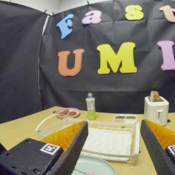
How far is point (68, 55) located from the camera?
1.069 metres

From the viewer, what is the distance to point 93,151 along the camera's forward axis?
0.297 meters

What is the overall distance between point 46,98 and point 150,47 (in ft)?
3.994

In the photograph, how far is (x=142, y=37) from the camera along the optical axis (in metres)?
0.807

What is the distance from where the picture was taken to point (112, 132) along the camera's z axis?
496mm

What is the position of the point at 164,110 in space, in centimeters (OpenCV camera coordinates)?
(39.9, 15.1, 45.9)

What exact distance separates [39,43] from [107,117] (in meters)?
1.150

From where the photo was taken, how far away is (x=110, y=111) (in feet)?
3.097

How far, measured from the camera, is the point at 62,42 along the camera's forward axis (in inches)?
42.93

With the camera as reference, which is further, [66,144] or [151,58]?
[151,58]

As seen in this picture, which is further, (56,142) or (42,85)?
(42,85)

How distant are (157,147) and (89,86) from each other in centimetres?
94.6

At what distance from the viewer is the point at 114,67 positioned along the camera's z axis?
0.923 metres

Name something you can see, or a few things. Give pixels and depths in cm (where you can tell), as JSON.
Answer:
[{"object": "pale green plate", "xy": [92, 173]}, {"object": "small divided tray", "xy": [125, 118], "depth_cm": 68.0}, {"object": "white toaster", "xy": [156, 109], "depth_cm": 48.2}, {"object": "wooden table", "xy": [12, 129]}, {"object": "white basket handle", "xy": [40, 124]}, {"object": "white wire dish rack", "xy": [102, 139]}]

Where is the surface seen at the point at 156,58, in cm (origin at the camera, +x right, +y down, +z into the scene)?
(58.6, -28.3, 76.7)

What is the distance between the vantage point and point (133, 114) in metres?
0.720

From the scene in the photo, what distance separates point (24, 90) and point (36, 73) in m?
0.259

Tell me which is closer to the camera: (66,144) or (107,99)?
(66,144)
